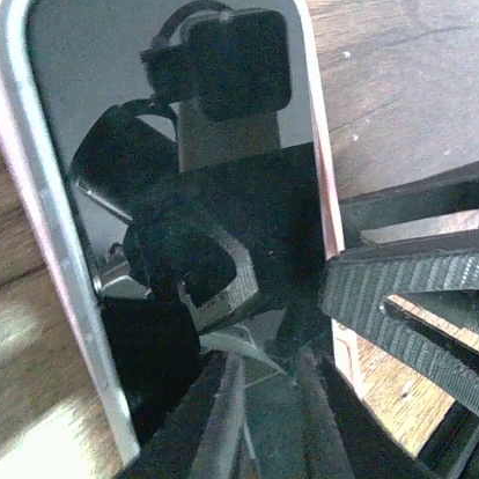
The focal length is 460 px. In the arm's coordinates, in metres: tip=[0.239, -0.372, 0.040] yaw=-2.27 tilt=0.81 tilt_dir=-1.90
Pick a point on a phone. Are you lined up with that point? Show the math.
Phone: at (179, 188)
Going straight down, the gripper lands at: (217, 351)
Gap right in the image ≈ -0.008 m
Gap up in the image ≈ 0.040 m
Image right, in the arm's axes = (cos(yaw), sin(yaw)) = (cos(-2.27), sin(-2.27)) = (-0.644, -0.765)
Image up, in the arm's axes = (-sin(yaw), cos(yaw)) = (0.765, -0.644)
Move = gap right × image right + gap up × image up = -0.008 × (-0.644, -0.765) + 0.040 × (0.765, -0.644) = (0.036, -0.020) m
Goal = tip + move = (0.239, -0.372) + (0.036, -0.020) = (0.275, -0.392) m
Distance to move = √(0.036² + (-0.020)²) = 0.041 m
Lined up (within 0.02 m)? 0.041 ≥ 0.02, so no
